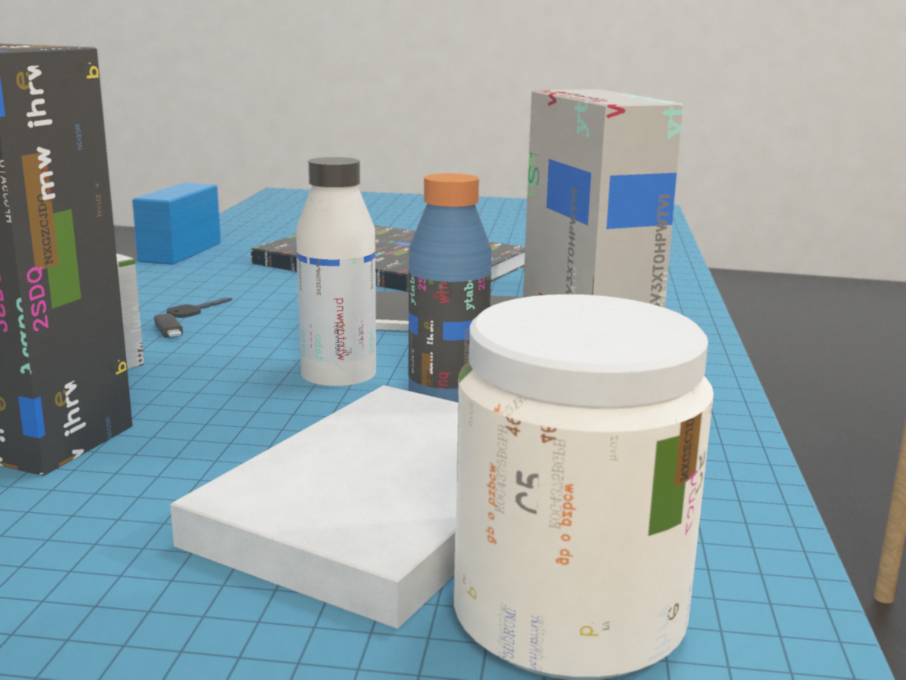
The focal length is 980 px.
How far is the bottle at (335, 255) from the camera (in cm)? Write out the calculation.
Actual size ≈ 13.5 cm
Opposite edges: (334, 157), (337, 385)
Size in the image = √((337 - 334)² + (385 - 157)²) = 228 px
Distance from the camera = focal length × actual size / size in the image = 980 × 13.5 / 228 = 58.0 cm
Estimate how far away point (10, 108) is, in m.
0.424
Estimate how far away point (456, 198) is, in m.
0.525
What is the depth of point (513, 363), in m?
0.308
